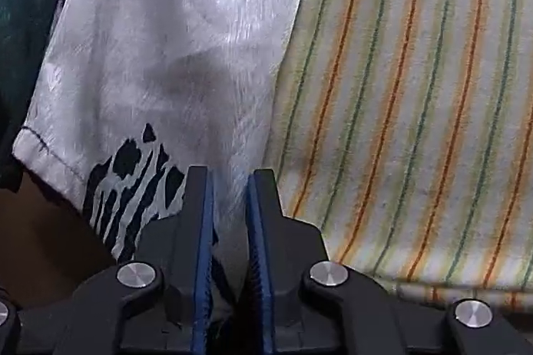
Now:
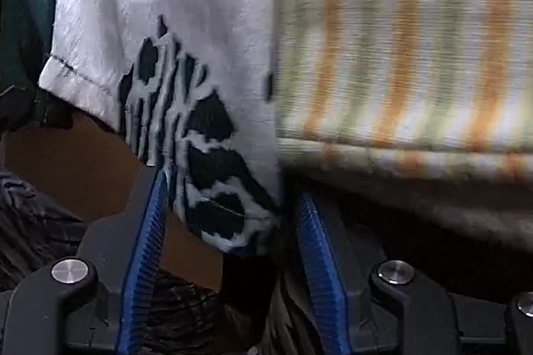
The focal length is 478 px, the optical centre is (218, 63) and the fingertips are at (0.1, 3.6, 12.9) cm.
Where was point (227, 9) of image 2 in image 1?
[229, 147]
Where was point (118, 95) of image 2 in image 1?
[88, 180]
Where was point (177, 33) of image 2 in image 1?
[165, 146]
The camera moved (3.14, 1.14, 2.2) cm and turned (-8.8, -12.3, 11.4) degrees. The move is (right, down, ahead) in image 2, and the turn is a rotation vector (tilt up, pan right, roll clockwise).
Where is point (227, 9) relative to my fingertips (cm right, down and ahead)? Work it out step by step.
Match in image 1: (229, 147)
Lens distortion: small
With the camera's turn undone = (229, 147) rotated by (8.8, 12.3, -11.4) degrees = (342, 60)
Shift in x = 342 − 227 = 115 px
Pixels from centre = 342 − 218 = 124 px
Depth = (focal length × move right − pixels from centre × move ahead) ÷ shift = (478 × 3.14 − 124 × 2.2) ÷ 115 = (1500.92 − 272.8) ÷ 115 = 1228.12 ÷ 115 = 10.7 cm
Right of the camera = (x − centre x) × depth ÷ focal length = (227 − 218) × 10.7 ÷ 478 = 0.2 cm
Down from the camera = (y − centre y) × depth ÷ focal length = (9 − 63) × 10.7 ÷ 478 = -1.2 cm
From the fingertips = (right, down, depth) − fingertips = (0.2, -1.2, 10.7) − (0.1, 3.6, 12.9) = (0.1, -4.8, -2.2) cm
Between the fingers? no
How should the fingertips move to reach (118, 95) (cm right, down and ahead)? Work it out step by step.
Match in image 1: (88, 180)
Lens distortion: small
With the camera's turn undone = (88, 180) rotated by (8.8, 12.3, -11.4) degrees = (212, 114)
Shift in x = 212 − 118 = 94 px
Pixels from centre = 212 − 218 = -6 px
Depth = (focal length × move right − pixels from centre × move ahead) ÷ shift = (478 × 3.14 − (-6) × 2.2) ÷ 94 = (1500.92 − (-13.2)) ÷ 94 = 1514.12 ÷ 94 = 16.1 cm
Right of the camera = (x − centre x) × depth ÷ focal length = (118 − 218) × 16.1 ÷ 478 = -3.4 cm
Down from the camera = (y − centre y) × depth ÷ focal length = (95 − 63) × 16.1 ÷ 478 = 1.1 cm
From the fingertips = (right, down, depth) − fingertips = (-3.4, 1.1, 16.1) − (0.1, 3.6, 12.9) = (-3.5, -2.5, 3.2) cm
Between the fingers? no
